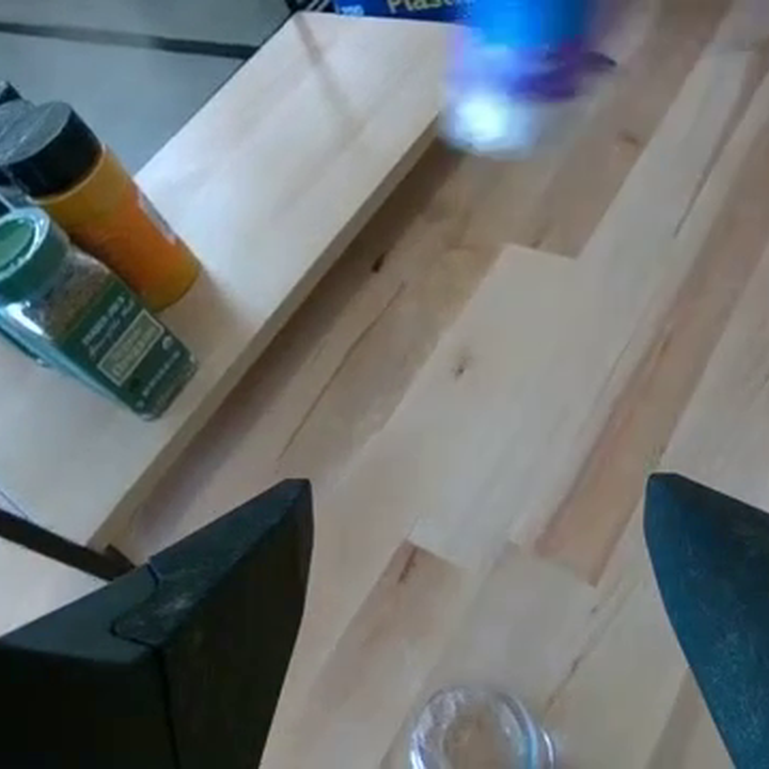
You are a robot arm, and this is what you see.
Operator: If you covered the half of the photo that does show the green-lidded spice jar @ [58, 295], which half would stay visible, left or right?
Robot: right
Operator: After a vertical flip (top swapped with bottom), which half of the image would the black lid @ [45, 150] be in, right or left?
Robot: left
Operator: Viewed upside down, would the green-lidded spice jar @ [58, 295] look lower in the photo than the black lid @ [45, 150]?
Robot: no
